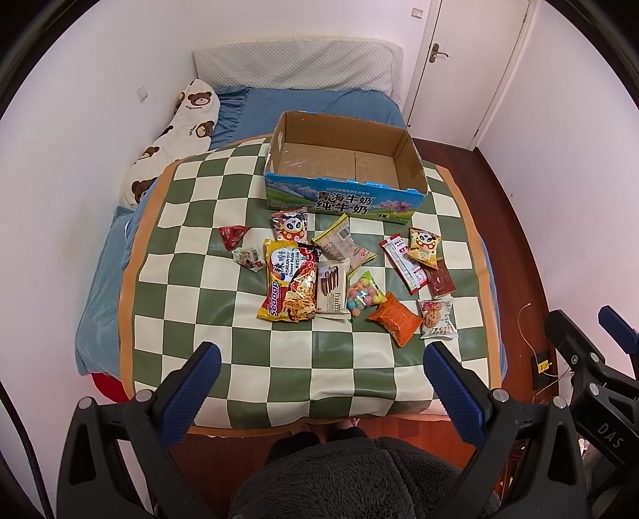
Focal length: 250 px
**Question:** Which is further off, the empty open cardboard box located at (411,159) or the white headboard cushion located at (295,65)?
**Answer:** The white headboard cushion.

**Question:** What's the z-distance of the green-and-cream checkered mat located at (227,359) from the camera? Roughly is fine. Don't use digits.
**Answer:** Thirty-nine centimetres.

**Question:** How far does the camera sit from the bear-print pillow located at (175,135)? Roughly is fine. Don't use digits.
**Answer:** One hundred three centimetres.

**Question:** Depth of the orange packet located at (395,318) from the viewer? Roughly is fine. Don't use digits.
**Answer:** Forty-four centimetres.

**Question:** What's the camera's distance to the yellow noodle pack located at (289,286)? Roughly is fine. Don't use digits.
**Answer:** Forty-four centimetres.

**Question:** In this picture, how far from the camera is the colourful candy bag located at (361,296)? Roughly is fine. Don't use digits.
**Answer:** Forty-five centimetres.

**Question:** Which is further off, the cookie packet located at (435,318) or the spot at (434,217)?
**Answer:** The spot at (434,217).

